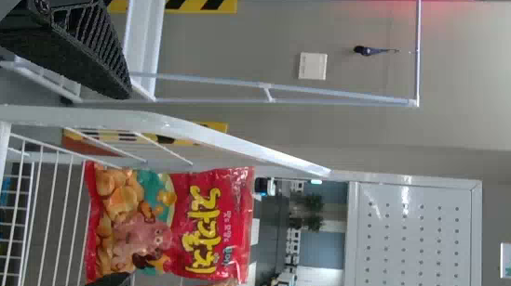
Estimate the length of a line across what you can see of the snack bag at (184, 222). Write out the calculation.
Actual span: about 21.9 cm
Edges: (90, 221), (251, 223)
Span in pixels = sqrt((251 - 90)^2 + (223 - 221)^2) = 161 px
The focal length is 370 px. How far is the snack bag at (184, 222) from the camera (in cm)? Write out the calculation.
Depth = focal length * actual span / span in pixels = 370 * 21.9 / 161 = 50.3 cm
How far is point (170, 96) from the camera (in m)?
1.673
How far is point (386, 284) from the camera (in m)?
0.525
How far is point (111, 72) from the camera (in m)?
0.140
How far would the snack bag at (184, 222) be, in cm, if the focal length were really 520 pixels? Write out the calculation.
Depth = focal length * actual span / span in pixels = 520 * 21.9 / 161 = 70.7 cm
